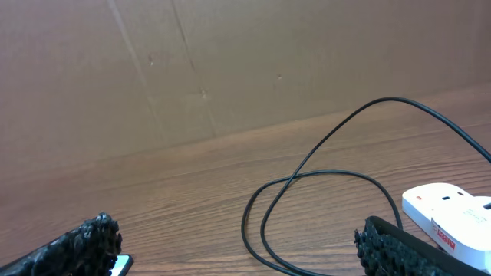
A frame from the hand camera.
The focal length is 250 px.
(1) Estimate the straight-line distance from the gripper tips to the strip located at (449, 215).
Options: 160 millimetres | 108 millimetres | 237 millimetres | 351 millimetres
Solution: 237 millimetres
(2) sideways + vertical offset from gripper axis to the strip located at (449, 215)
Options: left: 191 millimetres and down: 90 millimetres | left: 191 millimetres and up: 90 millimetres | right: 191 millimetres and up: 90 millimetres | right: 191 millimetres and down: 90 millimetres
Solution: right: 191 millimetres and down: 90 millimetres
